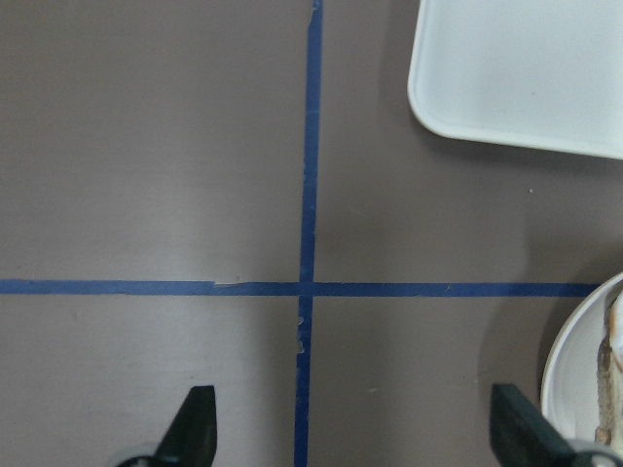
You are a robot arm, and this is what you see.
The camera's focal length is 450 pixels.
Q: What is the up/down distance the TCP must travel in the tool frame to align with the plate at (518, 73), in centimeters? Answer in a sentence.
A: According to the wrist camera, the plate at (518, 73) sits relative to the claw's center line at 14.9 centimeters up.
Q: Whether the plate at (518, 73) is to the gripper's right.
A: yes
